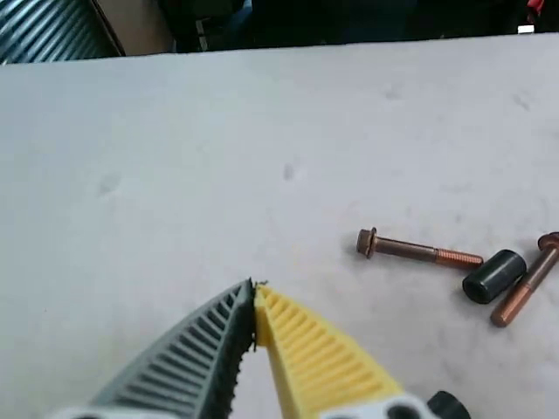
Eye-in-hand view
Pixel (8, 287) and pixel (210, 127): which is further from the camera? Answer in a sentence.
Out of pixel (8, 287) and pixel (210, 127), the one further from the camera is pixel (210, 127).

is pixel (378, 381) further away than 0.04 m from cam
Yes

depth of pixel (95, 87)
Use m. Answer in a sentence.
The camera depth at pixel (95, 87) is 0.422 m.

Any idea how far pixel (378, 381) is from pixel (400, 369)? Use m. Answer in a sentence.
The distance separating pixel (378, 381) and pixel (400, 369) is roughly 0.127 m.

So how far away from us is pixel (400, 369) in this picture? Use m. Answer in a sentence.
Looking through the camera, pixel (400, 369) is about 0.198 m away.

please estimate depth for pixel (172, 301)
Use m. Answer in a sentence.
Pixel (172, 301) sits 0.241 m from the camera.

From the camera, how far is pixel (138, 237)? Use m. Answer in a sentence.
The depth of pixel (138, 237) is 0.277 m.

